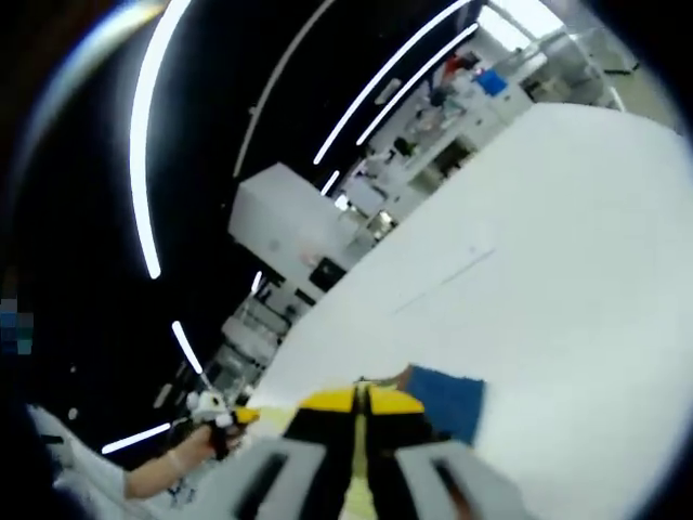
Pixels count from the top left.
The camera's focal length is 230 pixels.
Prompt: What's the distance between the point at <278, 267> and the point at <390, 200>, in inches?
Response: 76.3

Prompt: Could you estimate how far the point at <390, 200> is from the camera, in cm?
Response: 225.1

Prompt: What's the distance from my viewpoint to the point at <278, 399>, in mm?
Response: 815

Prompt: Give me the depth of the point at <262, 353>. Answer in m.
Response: 5.469

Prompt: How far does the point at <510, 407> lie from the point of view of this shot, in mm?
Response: 147

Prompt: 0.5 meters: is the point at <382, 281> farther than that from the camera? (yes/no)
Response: yes

